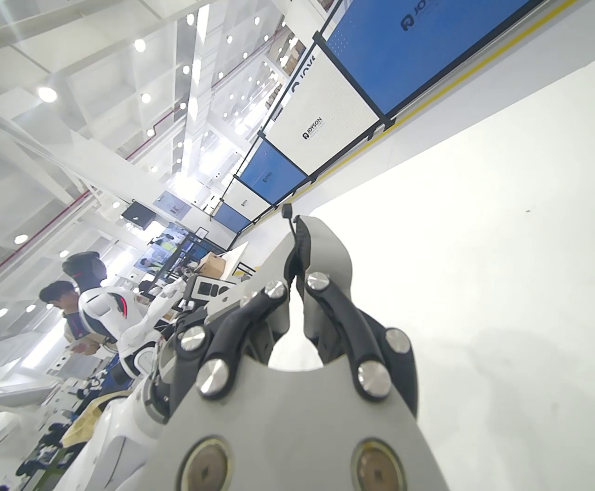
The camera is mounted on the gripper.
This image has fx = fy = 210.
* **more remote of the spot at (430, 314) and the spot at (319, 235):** The spot at (430, 314).
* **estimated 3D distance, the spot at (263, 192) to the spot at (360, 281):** 386.8 centimetres.
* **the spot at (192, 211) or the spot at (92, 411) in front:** The spot at (92, 411).
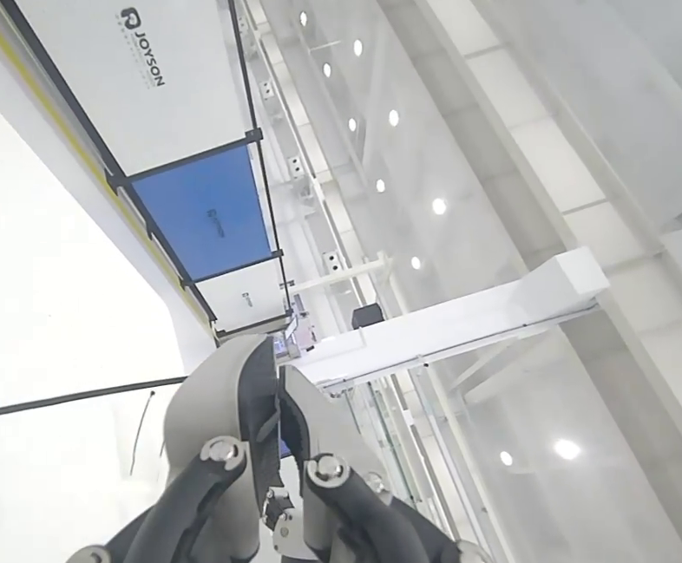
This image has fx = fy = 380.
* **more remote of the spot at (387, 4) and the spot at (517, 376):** The spot at (387, 4).
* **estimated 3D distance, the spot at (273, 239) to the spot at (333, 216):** 276.2 centimetres.
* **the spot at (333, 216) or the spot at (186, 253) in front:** The spot at (186, 253).
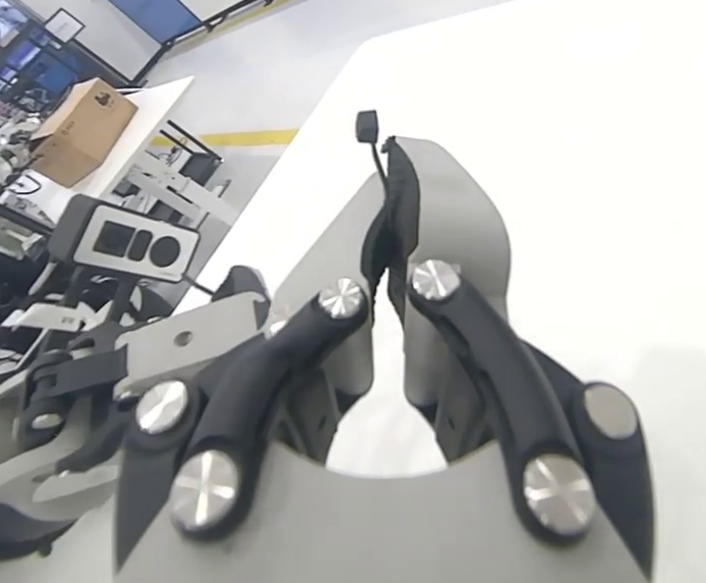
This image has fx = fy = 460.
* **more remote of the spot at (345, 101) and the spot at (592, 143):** The spot at (345, 101).
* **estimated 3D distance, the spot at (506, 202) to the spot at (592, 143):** 8.0 centimetres.
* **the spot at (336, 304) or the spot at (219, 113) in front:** The spot at (336, 304).
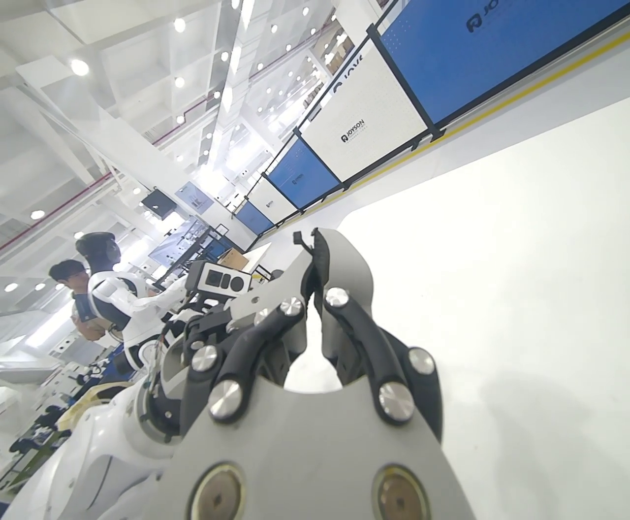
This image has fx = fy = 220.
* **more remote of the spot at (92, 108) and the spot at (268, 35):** The spot at (268, 35).
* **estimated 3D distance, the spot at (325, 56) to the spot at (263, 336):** 678.7 centimetres.
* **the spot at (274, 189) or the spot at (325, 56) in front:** The spot at (274, 189).
